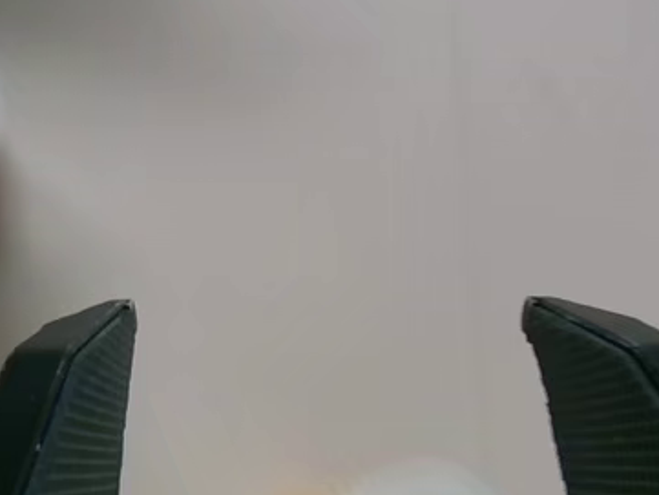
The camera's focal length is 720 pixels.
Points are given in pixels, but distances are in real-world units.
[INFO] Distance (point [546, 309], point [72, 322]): 6.4 cm
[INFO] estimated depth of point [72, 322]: 8.8 cm
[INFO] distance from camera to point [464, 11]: 37.6 cm
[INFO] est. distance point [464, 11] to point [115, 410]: 33.4 cm
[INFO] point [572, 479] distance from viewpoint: 9.5 cm
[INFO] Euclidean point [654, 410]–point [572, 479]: 2.5 cm
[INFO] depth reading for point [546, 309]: 10.3 cm
